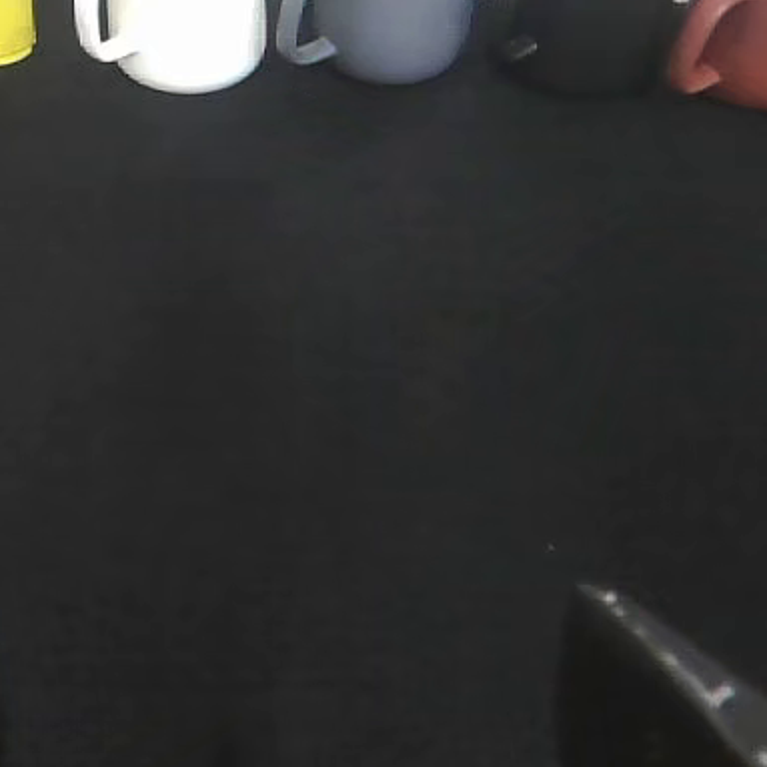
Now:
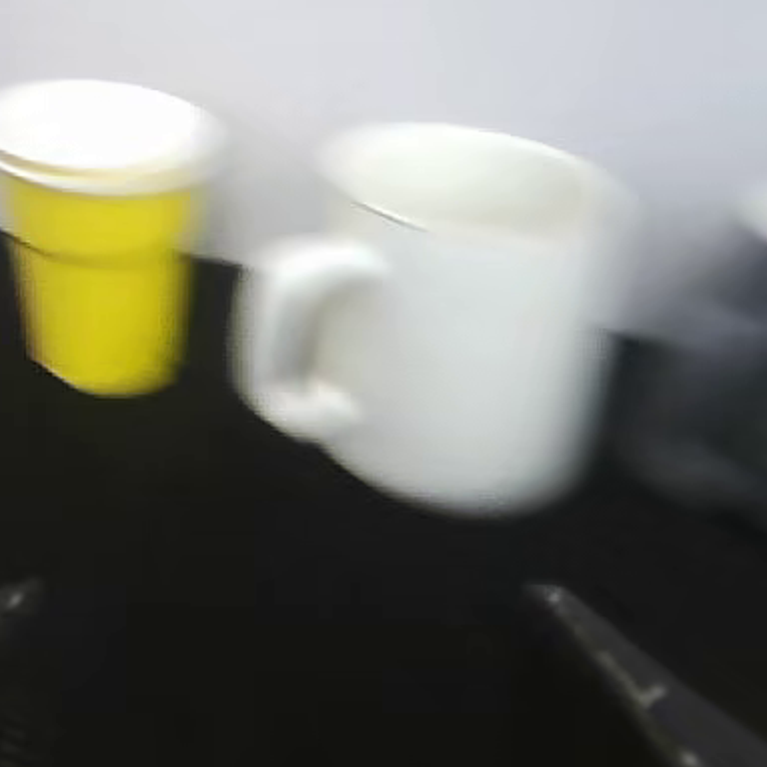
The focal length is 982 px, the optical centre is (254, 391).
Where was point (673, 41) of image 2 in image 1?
out of view
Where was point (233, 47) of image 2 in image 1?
out of view
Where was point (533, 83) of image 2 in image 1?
out of view
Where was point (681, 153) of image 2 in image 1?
out of view
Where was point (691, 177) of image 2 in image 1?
out of view
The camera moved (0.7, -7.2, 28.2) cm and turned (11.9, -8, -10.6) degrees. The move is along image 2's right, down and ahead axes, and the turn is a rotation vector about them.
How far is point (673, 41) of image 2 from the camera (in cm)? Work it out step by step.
Same point in image 1: out of view, so can't triangulate
Depth by eye: about 33.3 cm
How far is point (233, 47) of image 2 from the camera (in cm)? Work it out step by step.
Same point in image 1: out of view, so can't triangulate
Depth by eye: about 40.7 cm
